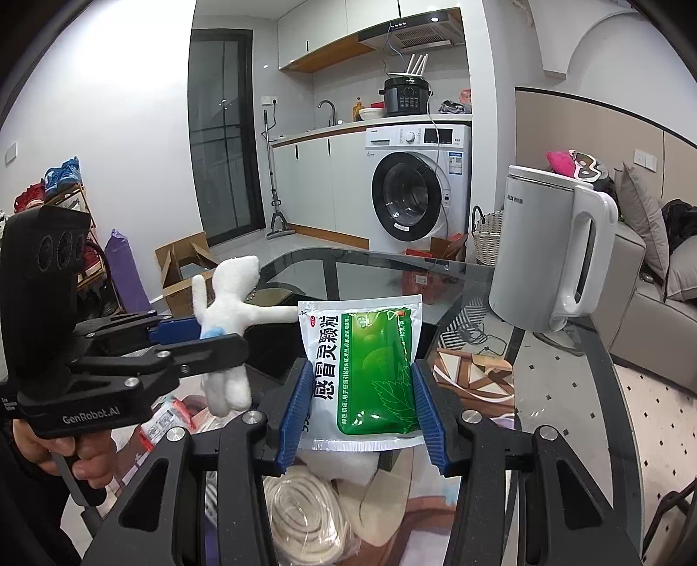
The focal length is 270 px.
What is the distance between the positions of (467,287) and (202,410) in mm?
474

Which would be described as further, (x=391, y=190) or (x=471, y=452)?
(x=391, y=190)

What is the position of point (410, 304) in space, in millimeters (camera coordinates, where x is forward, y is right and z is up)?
(147, 27, -2)

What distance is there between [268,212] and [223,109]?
3.629 ft

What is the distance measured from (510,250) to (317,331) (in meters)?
0.317

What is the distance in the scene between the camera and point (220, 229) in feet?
6.763

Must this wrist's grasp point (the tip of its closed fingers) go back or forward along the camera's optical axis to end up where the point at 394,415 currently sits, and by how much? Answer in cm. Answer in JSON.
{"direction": "back", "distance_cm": 2.2}

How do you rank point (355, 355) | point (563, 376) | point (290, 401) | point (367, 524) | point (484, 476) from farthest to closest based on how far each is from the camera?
point (563, 376)
point (367, 524)
point (355, 355)
point (290, 401)
point (484, 476)

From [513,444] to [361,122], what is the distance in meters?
1.731

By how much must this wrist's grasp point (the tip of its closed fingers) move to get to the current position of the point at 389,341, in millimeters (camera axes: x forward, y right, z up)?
(0, 13, 17)

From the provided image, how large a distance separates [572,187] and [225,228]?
242.3cm

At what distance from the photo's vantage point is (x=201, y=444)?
0.217 feet

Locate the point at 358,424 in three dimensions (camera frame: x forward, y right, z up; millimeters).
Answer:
(108, -1, -53)

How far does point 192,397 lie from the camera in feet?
0.848

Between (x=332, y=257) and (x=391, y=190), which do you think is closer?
(x=332, y=257)

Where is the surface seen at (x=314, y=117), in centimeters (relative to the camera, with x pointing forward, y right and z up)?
(221.4, -47.3, 187.1)

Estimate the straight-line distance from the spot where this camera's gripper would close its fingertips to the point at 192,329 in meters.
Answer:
0.119

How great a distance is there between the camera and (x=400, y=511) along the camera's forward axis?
157 mm

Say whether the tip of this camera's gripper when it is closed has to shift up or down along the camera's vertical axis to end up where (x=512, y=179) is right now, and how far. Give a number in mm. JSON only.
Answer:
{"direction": "up", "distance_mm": 201}

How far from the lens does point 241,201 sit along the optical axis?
2106 mm

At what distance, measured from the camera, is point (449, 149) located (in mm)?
1069

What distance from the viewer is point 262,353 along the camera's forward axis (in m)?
0.274

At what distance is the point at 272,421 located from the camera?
7.7 centimetres

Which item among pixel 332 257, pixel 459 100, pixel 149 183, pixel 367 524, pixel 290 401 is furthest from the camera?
pixel 459 100

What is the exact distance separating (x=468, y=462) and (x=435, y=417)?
0.020m

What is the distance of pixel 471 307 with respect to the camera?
0.457 metres

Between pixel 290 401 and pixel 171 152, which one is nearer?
pixel 290 401
